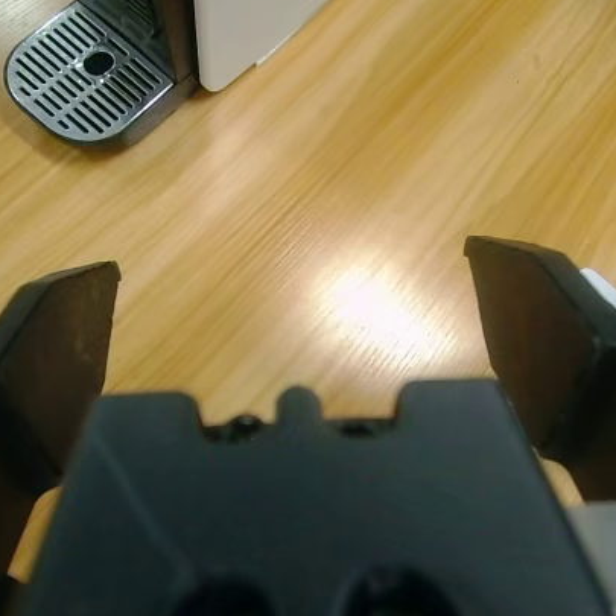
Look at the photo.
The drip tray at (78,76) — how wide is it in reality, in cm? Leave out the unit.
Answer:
8.3
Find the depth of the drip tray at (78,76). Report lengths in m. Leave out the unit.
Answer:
0.275
